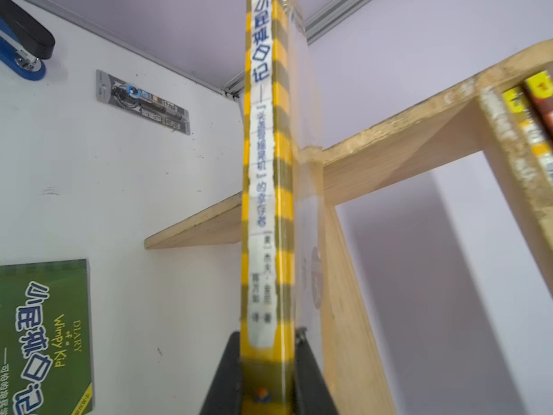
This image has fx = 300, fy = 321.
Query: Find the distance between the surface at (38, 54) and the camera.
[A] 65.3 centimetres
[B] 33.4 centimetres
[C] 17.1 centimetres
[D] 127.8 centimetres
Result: [B]
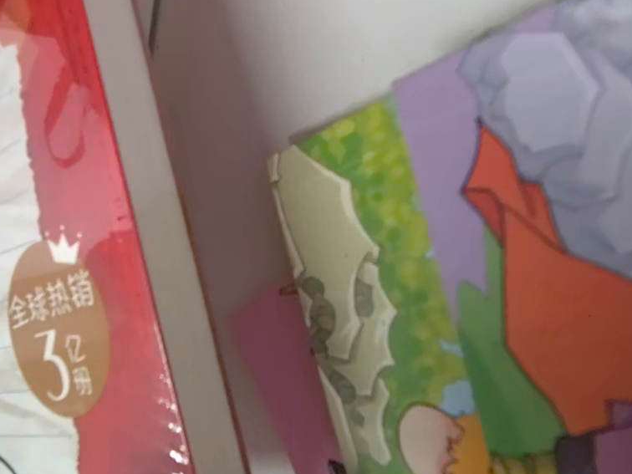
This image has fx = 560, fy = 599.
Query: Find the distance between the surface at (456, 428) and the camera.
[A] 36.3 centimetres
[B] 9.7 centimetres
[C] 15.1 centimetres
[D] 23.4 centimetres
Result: [B]
